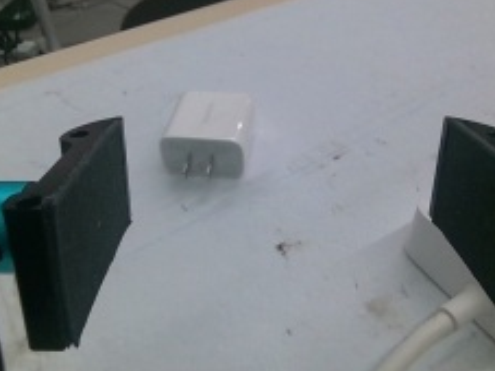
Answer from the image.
I'd like to know the width of the small white plug adapter @ <206, 140>. (Unit: centimetres)
4.7 centimeters

